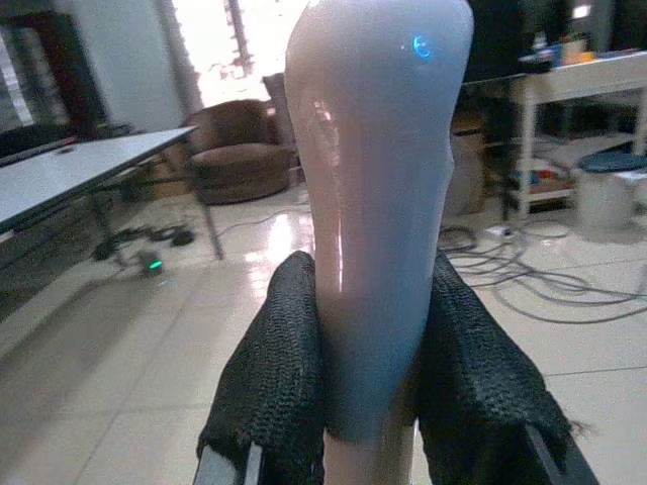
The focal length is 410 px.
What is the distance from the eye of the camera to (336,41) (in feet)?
0.193

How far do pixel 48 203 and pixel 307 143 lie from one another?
106.0 cm

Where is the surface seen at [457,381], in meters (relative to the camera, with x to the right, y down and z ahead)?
(0.020, 0.021, 0.065)

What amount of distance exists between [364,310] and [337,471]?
1.65 inches

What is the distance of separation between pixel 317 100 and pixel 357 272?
0.087 ft

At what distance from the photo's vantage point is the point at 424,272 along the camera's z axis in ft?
0.215

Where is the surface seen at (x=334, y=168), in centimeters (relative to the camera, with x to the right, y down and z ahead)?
(0.1, -1.2, 6.2)

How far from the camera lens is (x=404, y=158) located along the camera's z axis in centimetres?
6.0

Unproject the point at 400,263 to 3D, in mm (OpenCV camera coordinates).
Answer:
(11, 3, 63)

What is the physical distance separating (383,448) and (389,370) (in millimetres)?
21

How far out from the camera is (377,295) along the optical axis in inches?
2.53

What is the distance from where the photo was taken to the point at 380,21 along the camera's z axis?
0.058m

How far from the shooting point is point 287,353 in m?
0.064

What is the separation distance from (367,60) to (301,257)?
0.039 m

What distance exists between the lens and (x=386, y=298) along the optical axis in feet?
0.211

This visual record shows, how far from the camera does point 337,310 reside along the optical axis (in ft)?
0.221

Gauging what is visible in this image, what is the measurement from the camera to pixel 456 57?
0.061 metres
